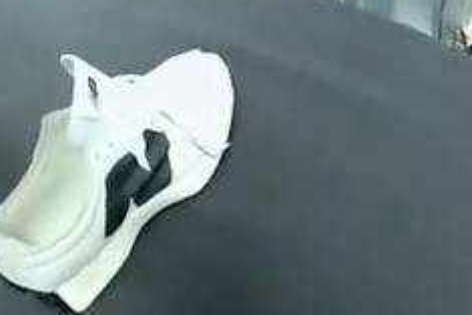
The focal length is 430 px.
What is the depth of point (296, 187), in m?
0.37
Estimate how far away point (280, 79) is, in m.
0.43
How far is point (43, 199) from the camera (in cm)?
34.5
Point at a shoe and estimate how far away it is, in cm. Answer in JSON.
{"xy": [137, 143], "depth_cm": 34.2}
